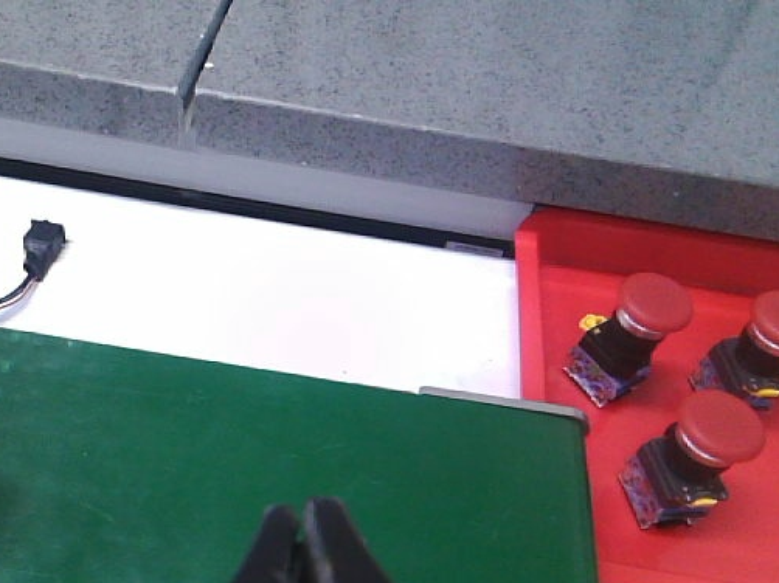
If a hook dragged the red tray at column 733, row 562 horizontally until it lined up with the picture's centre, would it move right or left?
left

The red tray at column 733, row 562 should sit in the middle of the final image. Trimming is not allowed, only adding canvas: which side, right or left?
right

